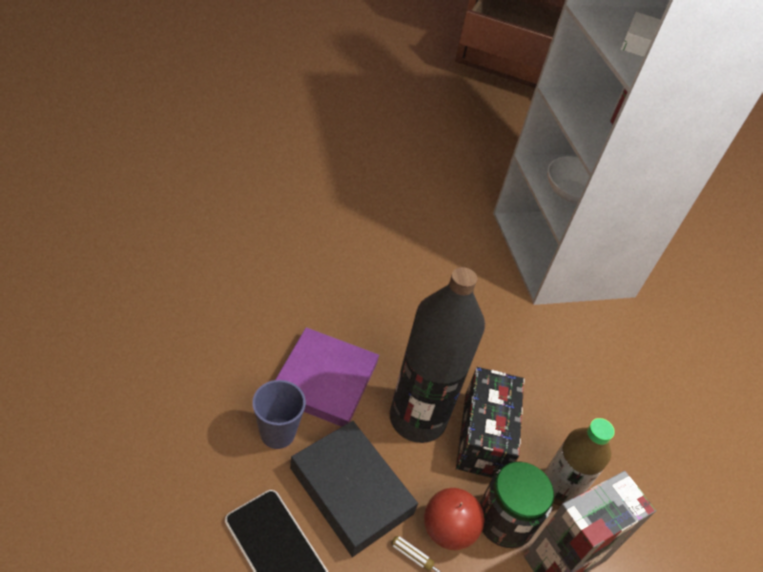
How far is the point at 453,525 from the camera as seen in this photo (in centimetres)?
86.0

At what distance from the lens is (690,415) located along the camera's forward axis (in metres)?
1.104

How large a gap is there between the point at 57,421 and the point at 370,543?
18.07 inches

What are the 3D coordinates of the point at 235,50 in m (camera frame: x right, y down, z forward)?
(-0.348, -0.560, 1.643)

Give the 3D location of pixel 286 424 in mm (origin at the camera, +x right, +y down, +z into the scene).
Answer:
(-124, 181, 905)

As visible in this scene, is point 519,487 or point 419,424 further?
point 419,424

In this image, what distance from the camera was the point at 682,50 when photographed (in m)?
0.868

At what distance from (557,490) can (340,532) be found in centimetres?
30.3

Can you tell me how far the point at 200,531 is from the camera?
878mm

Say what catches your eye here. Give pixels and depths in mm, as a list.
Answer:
- box (590,527): 780 mm

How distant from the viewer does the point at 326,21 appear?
5.885ft

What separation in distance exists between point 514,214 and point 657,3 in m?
0.449

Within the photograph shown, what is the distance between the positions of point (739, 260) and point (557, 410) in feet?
1.915

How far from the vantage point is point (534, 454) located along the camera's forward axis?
101.8 centimetres

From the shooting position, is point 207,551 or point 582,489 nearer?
point 207,551

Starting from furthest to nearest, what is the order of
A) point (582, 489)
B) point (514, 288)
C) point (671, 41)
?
1. point (514, 288)
2. point (582, 489)
3. point (671, 41)

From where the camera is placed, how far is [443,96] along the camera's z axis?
162.9 centimetres

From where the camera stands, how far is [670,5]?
818 mm
